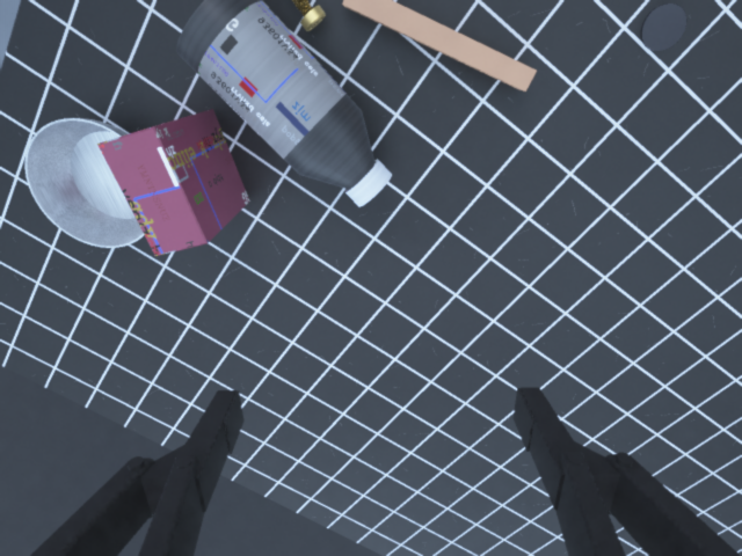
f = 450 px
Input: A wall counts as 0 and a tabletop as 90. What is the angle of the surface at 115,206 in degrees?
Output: 90
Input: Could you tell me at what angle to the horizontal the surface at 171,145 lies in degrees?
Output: 90
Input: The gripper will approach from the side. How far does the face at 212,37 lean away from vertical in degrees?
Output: 89
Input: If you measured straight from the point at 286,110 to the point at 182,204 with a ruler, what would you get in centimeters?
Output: 7.8
